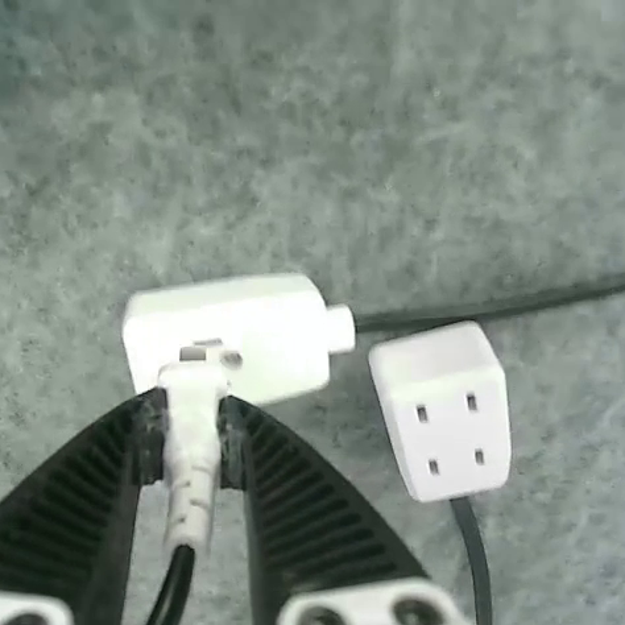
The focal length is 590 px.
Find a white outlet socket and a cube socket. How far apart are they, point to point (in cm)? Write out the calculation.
White outlet socket: pixel (230, 330), depth ≈ 14.4 cm
Cube socket: pixel (442, 410), depth ≈ 14.8 cm
Difference across the image ≈ 5.6 cm
Depth difference = 14.8 − 14.4 = 0.4 cm
Straight-line distance = √(difference across the image² + depth difference²) = √(5.6² + 0.4²) = 5.6 cm
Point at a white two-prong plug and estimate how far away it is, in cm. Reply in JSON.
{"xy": [191, 470], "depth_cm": 11.6}
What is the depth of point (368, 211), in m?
0.149
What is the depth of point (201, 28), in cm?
13.0
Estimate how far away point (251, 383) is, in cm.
15.0
